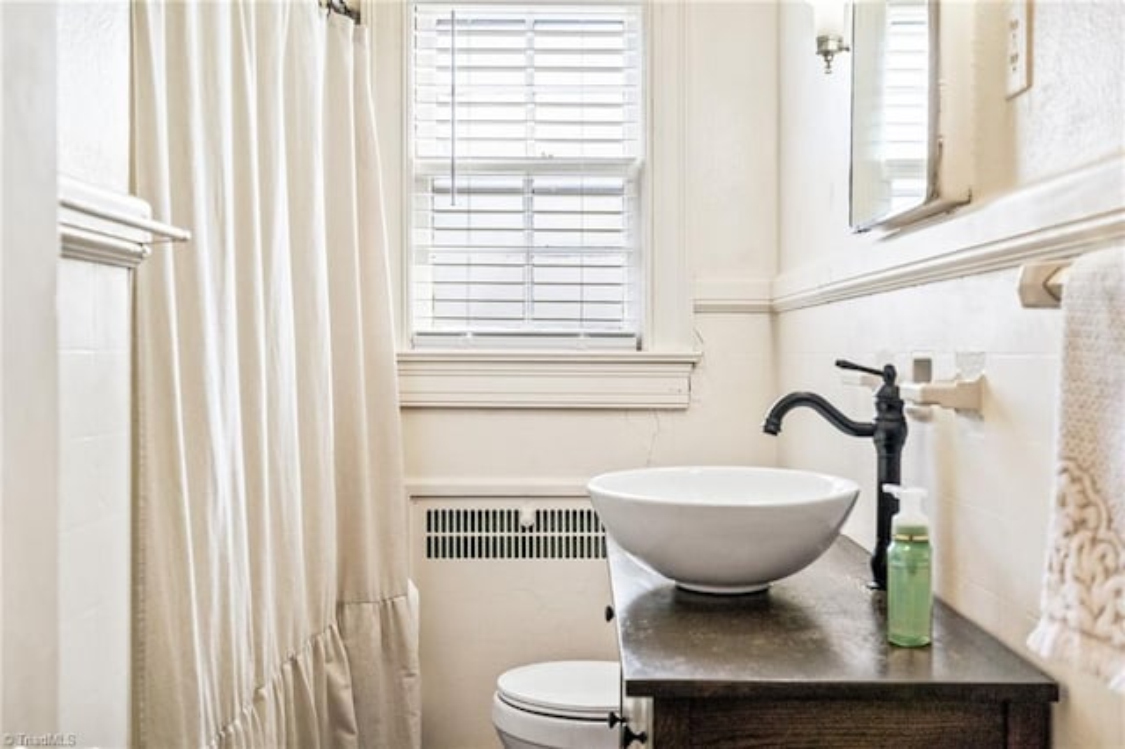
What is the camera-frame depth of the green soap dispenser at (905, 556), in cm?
110.5
